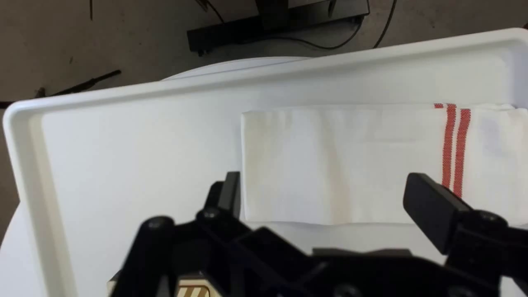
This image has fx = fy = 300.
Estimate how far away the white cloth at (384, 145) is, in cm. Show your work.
Physical size ≈ 15.2 cm
Opposite edges: (384, 104), (384, 222)
Size in pixels = 222 - 104 = 118 px
Depth = focal length * physical size / size in pixels = 300 * 15.2 / 118 = 38.6 cm
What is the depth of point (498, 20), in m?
1.03
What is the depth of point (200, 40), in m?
1.09
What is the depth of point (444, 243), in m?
0.12
